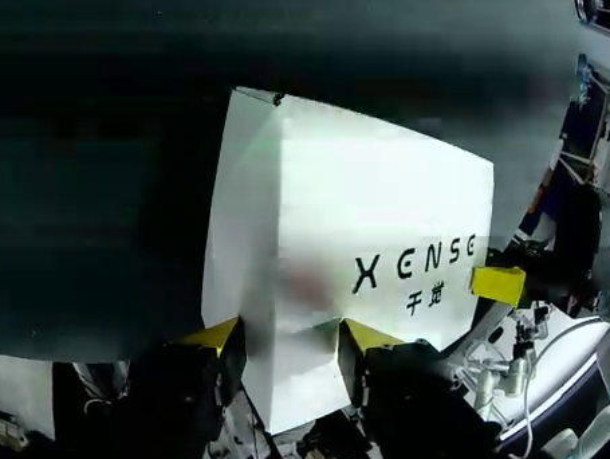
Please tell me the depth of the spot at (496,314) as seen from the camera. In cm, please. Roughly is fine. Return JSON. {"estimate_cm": 134}
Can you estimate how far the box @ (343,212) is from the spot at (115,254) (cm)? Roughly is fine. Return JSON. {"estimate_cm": 12}
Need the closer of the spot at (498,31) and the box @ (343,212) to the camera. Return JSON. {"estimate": "box @ (343,212)"}
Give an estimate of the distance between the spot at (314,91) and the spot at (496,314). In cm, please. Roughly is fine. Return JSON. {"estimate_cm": 176}
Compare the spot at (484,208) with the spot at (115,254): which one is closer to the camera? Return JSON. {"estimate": "spot at (115,254)"}
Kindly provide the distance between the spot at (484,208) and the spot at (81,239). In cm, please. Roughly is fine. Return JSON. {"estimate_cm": 25}
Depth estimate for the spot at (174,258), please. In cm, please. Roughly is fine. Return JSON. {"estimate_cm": 14}
